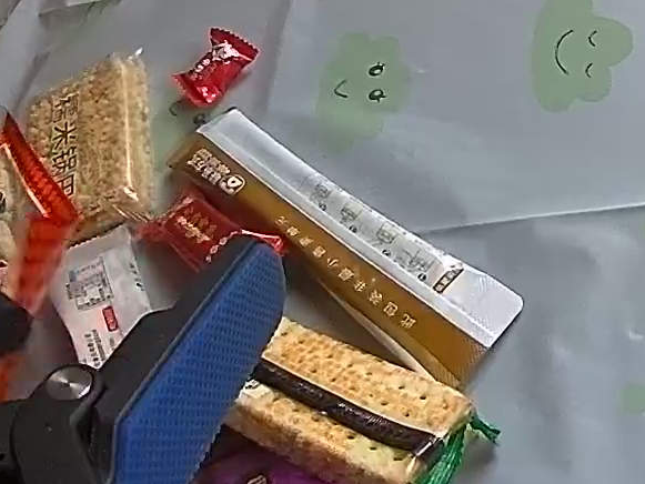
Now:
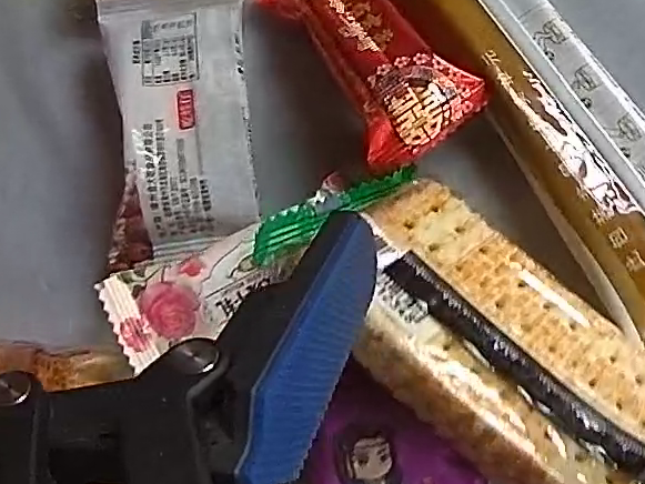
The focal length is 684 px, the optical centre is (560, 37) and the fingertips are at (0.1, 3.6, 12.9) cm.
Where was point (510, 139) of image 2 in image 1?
[308, 269]
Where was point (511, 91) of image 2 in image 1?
[298, 238]
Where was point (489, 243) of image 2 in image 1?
[304, 337]
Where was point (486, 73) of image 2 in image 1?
[281, 232]
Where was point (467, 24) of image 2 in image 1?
[264, 205]
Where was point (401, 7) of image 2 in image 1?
[220, 208]
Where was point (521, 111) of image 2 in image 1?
[306, 248]
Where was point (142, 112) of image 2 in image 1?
[83, 328]
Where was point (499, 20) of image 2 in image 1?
[283, 195]
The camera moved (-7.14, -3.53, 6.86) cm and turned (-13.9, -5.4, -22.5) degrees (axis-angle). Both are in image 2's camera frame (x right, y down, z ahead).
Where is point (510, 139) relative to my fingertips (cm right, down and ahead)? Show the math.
Match in image 1: (308, 269)
Lens distortion: too large to triangulate
Estimated depth ≈ 17.8 cm
Right of the camera = (x - centre x) × depth / focal length = (510 - 560) × 17.8 / 684 = -1.3 cm
Down from the camera = (y - centre y) × depth / focal length = (139 - 37) × 17.8 / 684 = 2.7 cm
From the fingertips = (right, down, depth) - fingertips = (-1.3, 2.7, 17.8) - (0.1, 3.6, 12.9) = (-1.4, -0.9, 4.9) cm
Between the fingers? no
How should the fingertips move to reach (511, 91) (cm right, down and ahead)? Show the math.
Match in image 1: (298, 238)
Lens distortion: too large to triangulate
Estimated depth ≈ 17.9 cm
Right of the camera = (x - centre x) × depth / focal length = (511 - 560) × 17.9 / 684 = -1.3 cm
Down from the camera = (y - centre y) × depth / focal length = (91 - 37) × 17.9 / 684 = 1.4 cm
From the fingertips = (right, down, depth) - fingertips = (-1.3, 1.4, 17.9) - (0.1, 3.6, 12.9) = (-1.4, -2.2, 5.0) cm
Between the fingers? no
